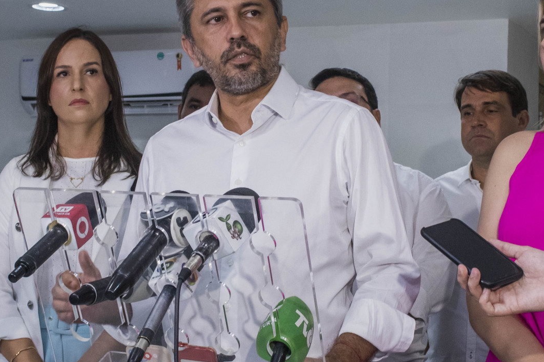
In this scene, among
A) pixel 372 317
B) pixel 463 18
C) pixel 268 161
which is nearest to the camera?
pixel 372 317

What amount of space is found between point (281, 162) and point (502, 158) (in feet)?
1.57

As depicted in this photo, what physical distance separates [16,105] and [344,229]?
14.5ft

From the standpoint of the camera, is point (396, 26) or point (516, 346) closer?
point (516, 346)

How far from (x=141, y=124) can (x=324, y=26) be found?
133 centimetres

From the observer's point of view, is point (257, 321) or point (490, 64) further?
point (490, 64)

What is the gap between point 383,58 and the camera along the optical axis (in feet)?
16.2

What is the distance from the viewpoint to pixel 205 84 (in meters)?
3.49

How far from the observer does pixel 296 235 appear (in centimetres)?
109

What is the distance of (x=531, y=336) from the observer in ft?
5.15

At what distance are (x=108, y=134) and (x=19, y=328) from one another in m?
0.63

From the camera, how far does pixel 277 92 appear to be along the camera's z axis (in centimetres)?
169

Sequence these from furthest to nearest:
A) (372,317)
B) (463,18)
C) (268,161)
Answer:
(463,18)
(268,161)
(372,317)

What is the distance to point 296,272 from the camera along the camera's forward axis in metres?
1.10

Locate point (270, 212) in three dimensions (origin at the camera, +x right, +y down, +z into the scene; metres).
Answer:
(0.00, 0.04, 1.10)

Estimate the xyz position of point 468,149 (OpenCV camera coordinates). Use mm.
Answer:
(735, -119, 3204)

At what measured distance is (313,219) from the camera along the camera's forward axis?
1588 millimetres

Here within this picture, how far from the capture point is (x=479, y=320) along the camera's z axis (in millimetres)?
1655

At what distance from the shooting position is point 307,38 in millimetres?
5082

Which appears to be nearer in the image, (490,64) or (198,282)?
(198,282)

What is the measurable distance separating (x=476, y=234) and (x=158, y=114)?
4206 millimetres

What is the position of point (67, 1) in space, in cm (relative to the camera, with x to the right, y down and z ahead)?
(-108, -95, 442)

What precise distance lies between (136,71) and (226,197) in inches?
165
